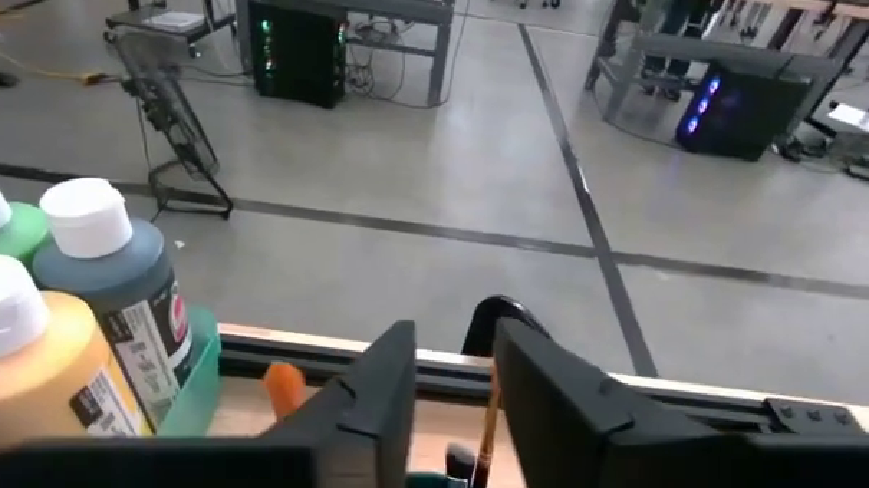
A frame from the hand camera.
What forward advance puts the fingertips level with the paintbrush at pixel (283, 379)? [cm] around 1.9 centimetres
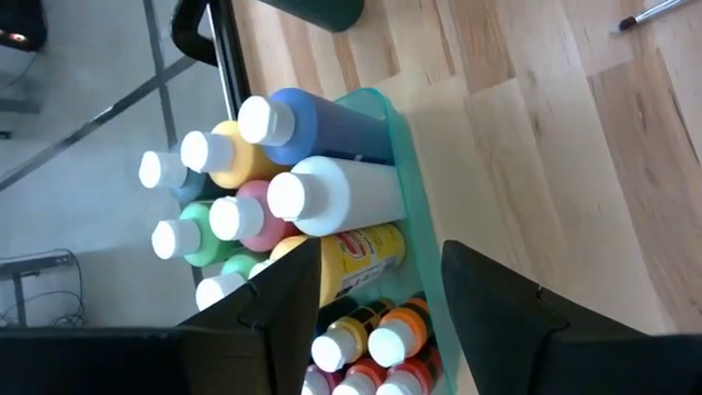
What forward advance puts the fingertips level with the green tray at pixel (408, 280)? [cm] around 19.3 centimetres
